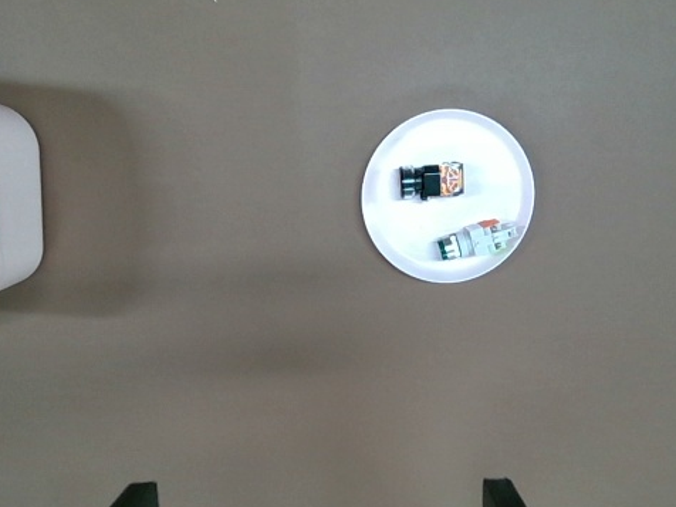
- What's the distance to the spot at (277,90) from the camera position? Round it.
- Roughly 60 cm from the viewpoint.
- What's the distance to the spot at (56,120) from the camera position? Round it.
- Roughly 62 cm from the viewpoint.
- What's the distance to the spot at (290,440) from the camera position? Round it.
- Roughly 66 cm from the viewpoint.
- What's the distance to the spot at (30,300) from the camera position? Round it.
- Roughly 66 cm from the viewpoint.
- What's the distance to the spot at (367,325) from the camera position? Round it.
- Roughly 64 cm from the viewpoint.
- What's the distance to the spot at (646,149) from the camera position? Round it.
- Roughly 58 cm from the viewpoint.
